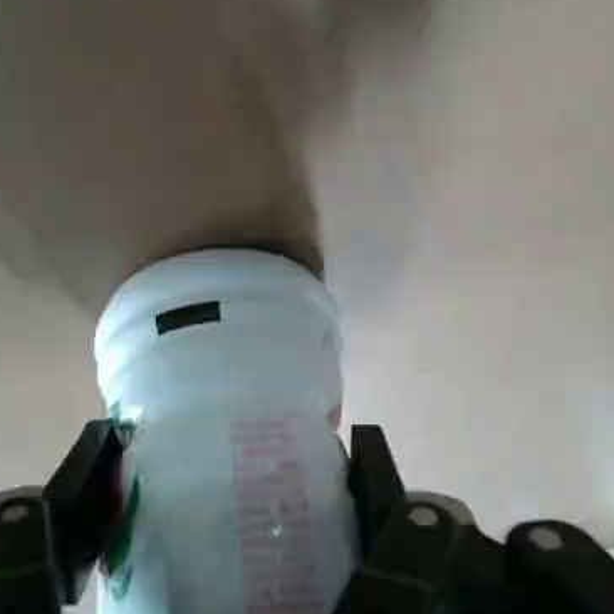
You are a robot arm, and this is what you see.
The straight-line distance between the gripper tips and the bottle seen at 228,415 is 29 millimetres.
